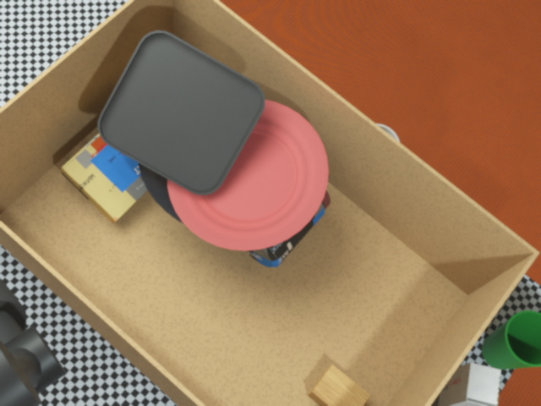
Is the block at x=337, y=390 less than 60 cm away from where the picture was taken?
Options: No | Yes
No
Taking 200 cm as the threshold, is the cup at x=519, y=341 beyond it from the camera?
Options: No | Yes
No
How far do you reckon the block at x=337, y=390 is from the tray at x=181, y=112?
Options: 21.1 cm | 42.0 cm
42.0 cm
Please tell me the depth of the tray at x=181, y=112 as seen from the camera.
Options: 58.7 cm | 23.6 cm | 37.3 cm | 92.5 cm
92.5 cm
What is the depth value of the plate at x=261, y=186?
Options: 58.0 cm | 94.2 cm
94.2 cm
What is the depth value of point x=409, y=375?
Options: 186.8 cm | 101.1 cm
101.1 cm
